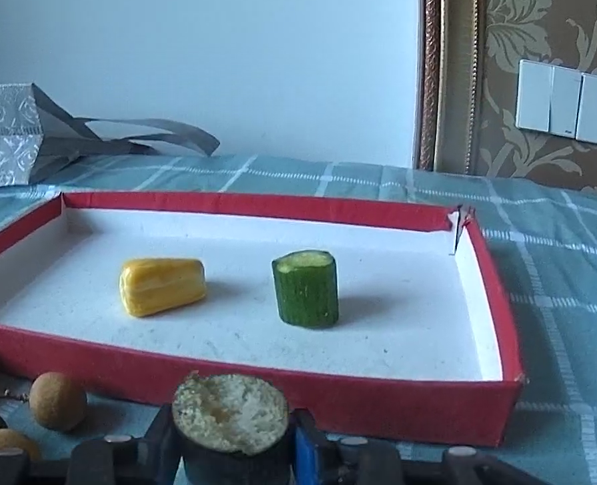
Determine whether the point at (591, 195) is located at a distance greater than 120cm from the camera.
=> No.
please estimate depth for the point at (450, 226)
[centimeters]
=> About 34.0cm.
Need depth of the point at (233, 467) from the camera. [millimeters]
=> About 112mm.
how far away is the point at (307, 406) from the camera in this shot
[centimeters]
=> About 18.5cm.
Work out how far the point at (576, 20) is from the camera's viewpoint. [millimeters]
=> About 521mm.
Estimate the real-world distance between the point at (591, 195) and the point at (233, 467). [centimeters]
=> About 55.9cm.
